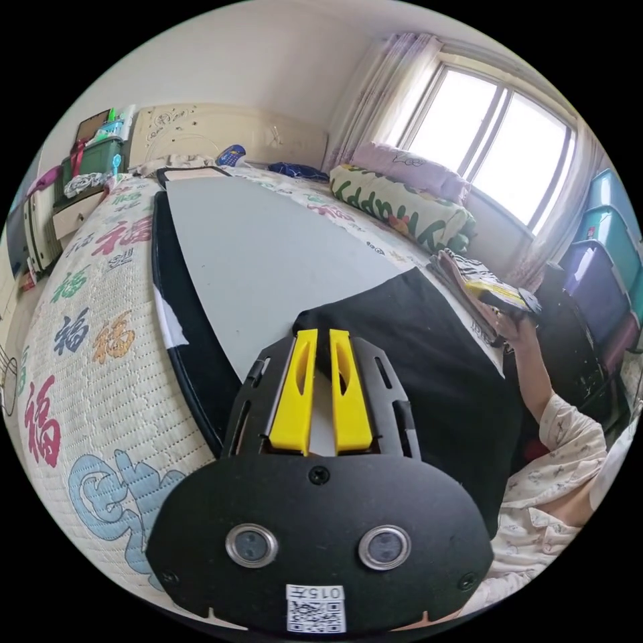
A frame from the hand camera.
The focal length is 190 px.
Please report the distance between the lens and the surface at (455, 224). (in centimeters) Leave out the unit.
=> 109.2
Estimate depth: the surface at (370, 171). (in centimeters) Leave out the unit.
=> 146.0
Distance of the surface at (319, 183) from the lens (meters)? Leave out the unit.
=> 2.089
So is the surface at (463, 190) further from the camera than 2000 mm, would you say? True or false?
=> false
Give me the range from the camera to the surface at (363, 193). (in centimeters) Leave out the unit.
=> 146.3
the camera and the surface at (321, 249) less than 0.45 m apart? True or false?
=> false
